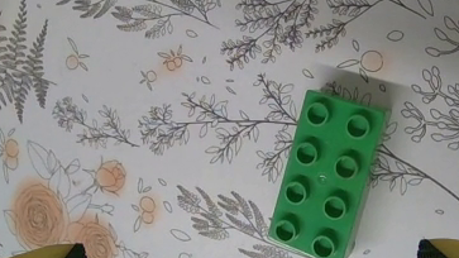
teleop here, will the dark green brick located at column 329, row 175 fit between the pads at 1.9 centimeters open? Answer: No
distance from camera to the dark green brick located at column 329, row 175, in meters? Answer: 0.190 meters
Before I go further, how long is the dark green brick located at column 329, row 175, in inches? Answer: 2.4 inches
